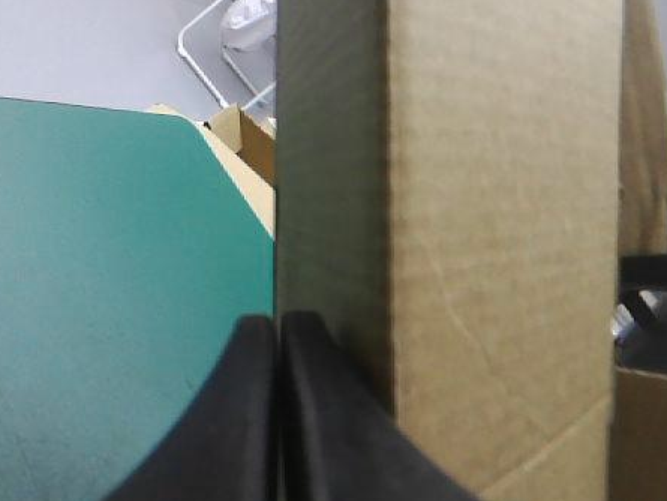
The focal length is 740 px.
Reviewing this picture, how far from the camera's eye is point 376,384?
103 mm

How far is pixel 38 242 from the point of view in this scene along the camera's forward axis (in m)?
0.572

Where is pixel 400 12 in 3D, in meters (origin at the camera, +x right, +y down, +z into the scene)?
(0.009, -0.032, 0.097)

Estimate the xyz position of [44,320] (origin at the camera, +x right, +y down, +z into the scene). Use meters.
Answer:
(-0.208, 0.050, 0.528)

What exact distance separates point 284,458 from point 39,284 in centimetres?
48.7

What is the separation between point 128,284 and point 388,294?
554 millimetres

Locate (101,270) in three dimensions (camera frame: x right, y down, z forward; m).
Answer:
(-0.192, 0.017, 0.605)

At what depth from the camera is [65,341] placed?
0.530m

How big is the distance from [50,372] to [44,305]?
0.059 m

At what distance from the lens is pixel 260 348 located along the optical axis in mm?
103

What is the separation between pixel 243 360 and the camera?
100 mm

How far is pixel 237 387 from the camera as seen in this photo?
0.093m

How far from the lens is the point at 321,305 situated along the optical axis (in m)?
0.125

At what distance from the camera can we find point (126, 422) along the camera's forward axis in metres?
0.528

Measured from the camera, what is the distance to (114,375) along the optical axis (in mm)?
544
